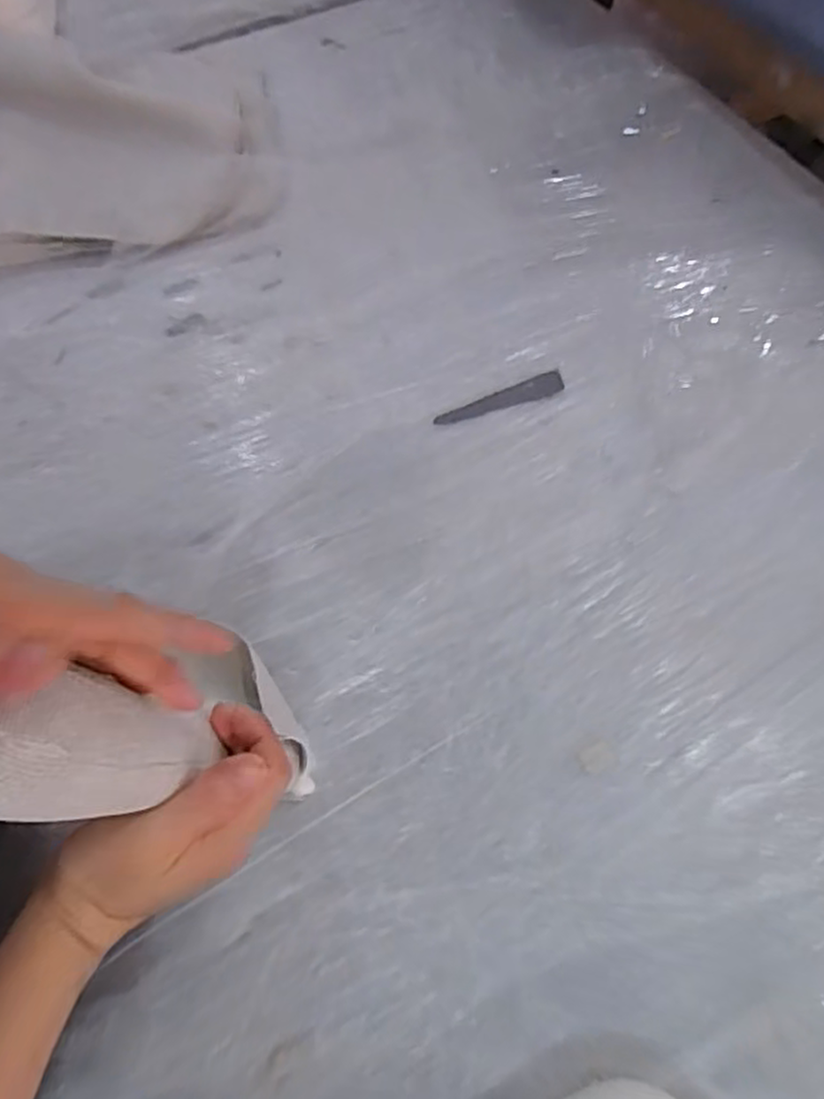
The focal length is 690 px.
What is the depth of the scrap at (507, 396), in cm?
79.2
